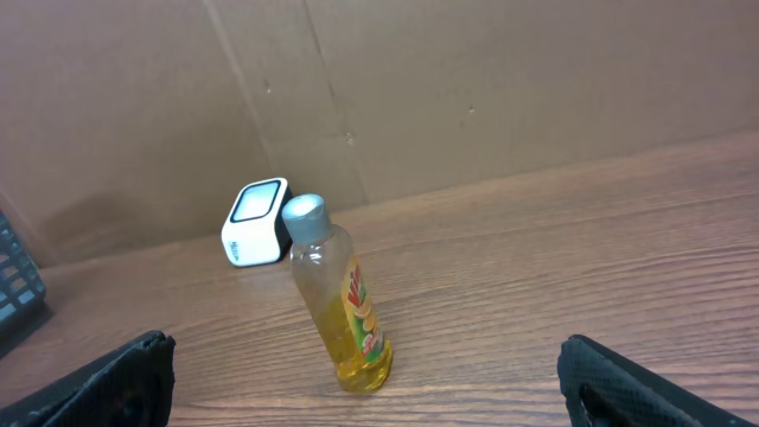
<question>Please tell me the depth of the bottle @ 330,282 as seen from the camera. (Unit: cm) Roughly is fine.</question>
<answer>28</answer>
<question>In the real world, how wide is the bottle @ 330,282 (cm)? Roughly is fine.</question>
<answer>5</answer>
